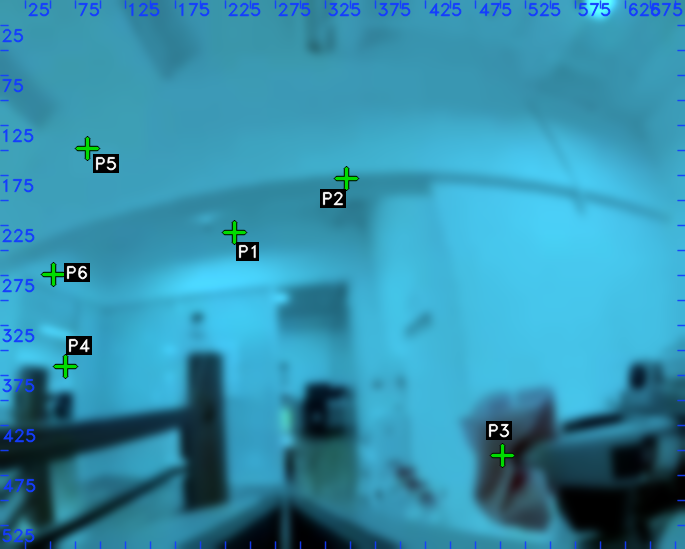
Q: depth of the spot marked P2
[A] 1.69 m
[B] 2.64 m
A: [A]
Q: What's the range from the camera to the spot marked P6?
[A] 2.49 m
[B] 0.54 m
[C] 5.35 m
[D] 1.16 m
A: [A]
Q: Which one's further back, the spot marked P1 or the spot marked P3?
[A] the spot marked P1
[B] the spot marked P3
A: [A]
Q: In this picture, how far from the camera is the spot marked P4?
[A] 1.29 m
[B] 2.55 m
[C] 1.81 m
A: [B]
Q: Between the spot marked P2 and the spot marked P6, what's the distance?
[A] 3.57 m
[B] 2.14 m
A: [A]
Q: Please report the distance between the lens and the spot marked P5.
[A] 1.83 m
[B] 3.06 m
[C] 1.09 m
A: [A]
